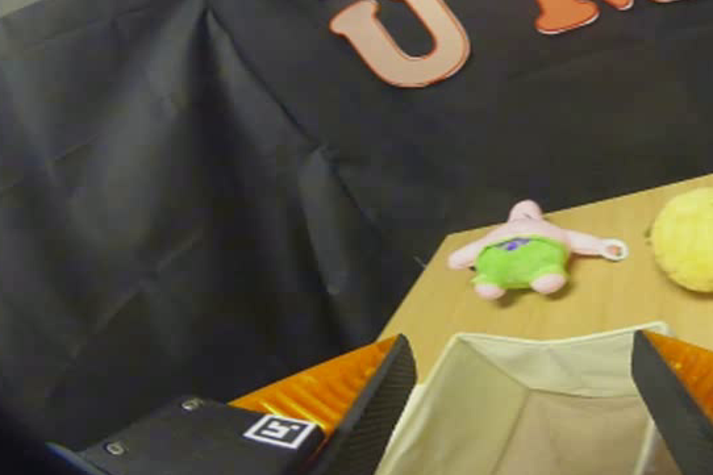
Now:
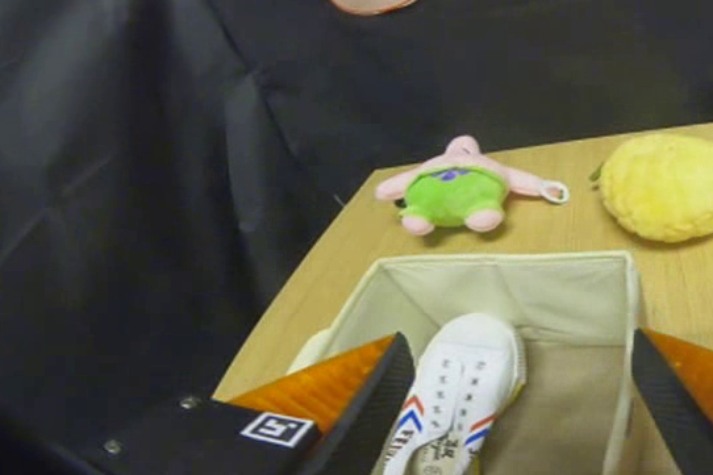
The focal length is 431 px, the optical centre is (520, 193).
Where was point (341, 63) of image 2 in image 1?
[399, 136]
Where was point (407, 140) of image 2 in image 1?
[474, 202]
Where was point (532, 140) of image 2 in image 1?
[590, 196]
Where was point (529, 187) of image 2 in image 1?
[589, 247]
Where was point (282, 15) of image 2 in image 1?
[335, 94]
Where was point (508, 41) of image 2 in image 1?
[553, 102]
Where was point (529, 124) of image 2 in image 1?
[585, 181]
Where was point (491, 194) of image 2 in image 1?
[553, 259]
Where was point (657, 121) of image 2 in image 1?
[708, 162]
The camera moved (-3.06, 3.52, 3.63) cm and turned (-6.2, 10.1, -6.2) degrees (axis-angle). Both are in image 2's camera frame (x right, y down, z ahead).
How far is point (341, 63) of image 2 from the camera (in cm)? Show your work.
Match in image 1: (399, 136)
Lens distortion: too large to triangulate
Depth ~ 85.8 cm
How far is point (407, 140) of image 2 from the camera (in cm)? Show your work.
Match in image 1: (474, 202)
Lens distortion: too large to triangulate
Depth ~ 95.7 cm
